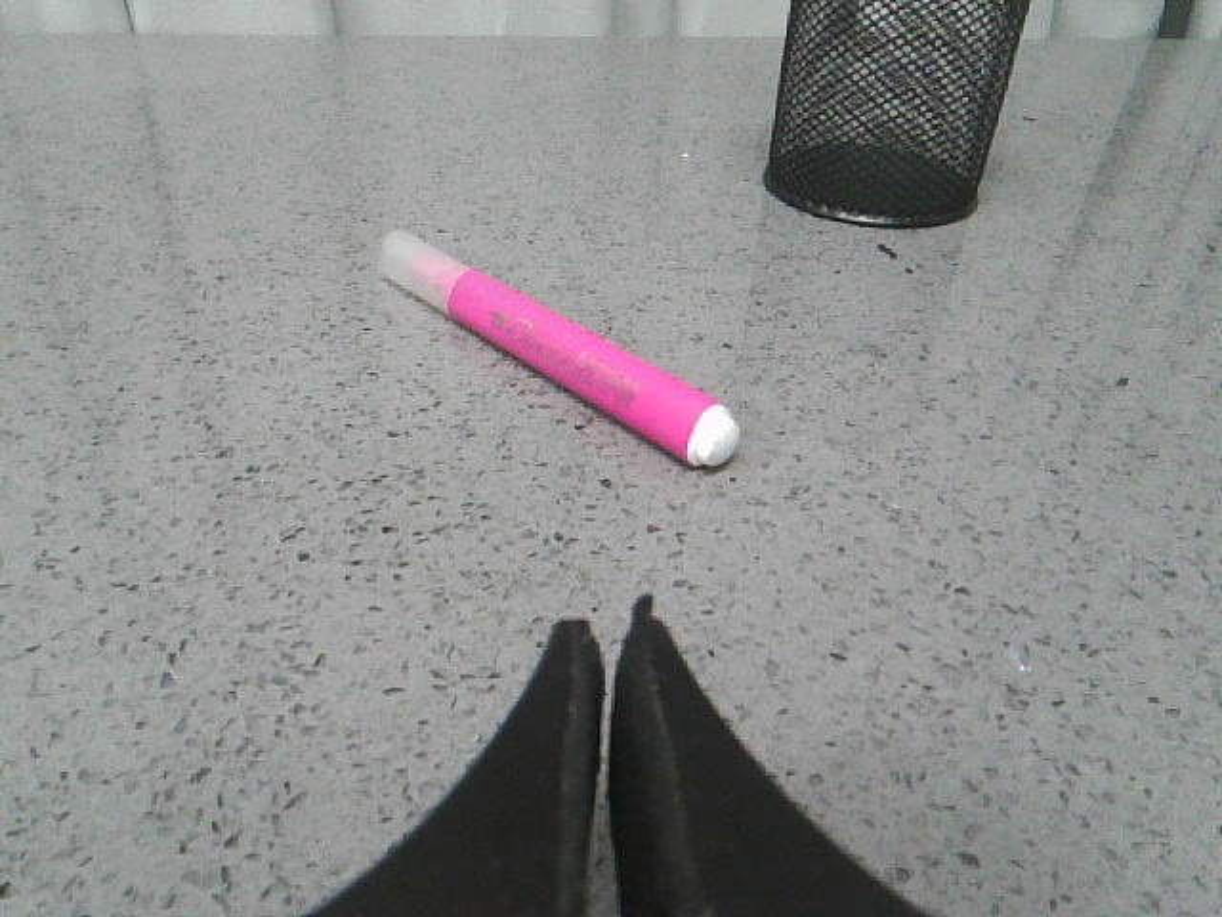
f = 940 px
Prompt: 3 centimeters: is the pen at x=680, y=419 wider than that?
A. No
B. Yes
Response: A

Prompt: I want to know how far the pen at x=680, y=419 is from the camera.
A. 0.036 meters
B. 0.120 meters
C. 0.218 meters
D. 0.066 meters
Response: C

